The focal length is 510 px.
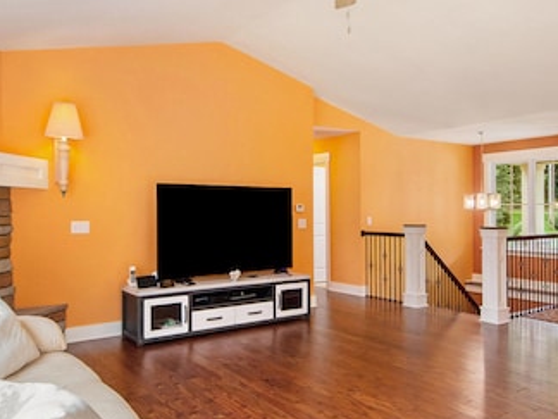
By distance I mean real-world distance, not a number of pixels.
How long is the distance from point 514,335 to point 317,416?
109 inches

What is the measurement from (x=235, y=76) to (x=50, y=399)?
4915mm

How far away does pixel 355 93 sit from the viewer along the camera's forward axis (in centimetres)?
644

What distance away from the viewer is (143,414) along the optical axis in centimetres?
318

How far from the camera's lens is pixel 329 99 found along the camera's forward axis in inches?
270

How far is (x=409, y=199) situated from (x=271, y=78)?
325 centimetres

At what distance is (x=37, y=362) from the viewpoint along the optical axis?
271 centimetres

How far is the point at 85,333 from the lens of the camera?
4928 mm

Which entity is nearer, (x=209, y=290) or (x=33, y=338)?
(x=33, y=338)

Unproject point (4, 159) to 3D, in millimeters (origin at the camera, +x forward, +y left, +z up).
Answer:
(4242, 2235, 411)

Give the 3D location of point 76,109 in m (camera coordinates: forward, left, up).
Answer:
(4.77, 1.86, 0.93)

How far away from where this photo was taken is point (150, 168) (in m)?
5.25

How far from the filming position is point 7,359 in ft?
8.11

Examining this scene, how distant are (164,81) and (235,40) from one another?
3.12 feet

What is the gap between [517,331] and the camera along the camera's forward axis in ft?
16.7

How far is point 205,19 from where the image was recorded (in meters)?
4.68

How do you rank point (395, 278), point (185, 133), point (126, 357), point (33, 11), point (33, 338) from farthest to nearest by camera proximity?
point (395, 278) → point (185, 133) → point (126, 357) → point (33, 11) → point (33, 338)

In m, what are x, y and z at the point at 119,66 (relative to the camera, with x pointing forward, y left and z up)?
(5.07, 1.56, 1.41)

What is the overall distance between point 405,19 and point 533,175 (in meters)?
4.92

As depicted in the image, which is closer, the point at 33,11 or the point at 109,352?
the point at 33,11

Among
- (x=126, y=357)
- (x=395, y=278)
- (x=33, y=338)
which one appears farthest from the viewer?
(x=395, y=278)

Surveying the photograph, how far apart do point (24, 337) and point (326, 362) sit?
2.34 m

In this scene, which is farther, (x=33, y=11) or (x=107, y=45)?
(x=107, y=45)
